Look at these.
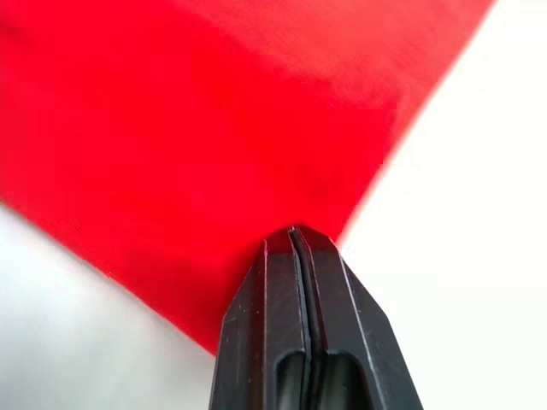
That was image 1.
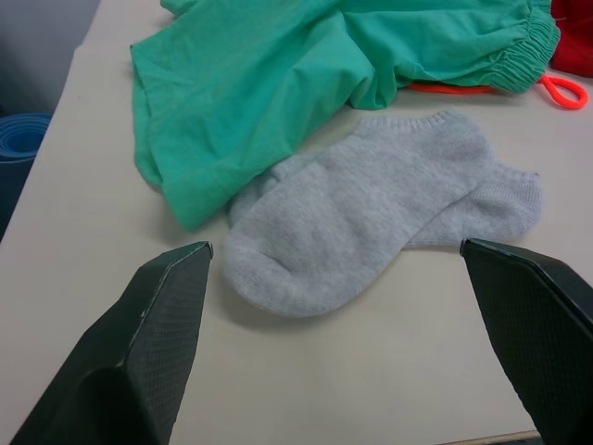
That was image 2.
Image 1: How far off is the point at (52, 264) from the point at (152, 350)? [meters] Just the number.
0.037
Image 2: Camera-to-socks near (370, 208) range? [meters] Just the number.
0.189
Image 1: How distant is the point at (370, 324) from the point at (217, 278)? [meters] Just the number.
0.044
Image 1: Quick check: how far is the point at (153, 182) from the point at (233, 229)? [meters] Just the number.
0.026
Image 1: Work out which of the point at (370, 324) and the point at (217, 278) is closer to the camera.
point at (370, 324)
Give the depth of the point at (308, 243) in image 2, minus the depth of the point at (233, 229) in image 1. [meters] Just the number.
0.084
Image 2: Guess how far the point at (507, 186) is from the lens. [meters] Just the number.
0.198
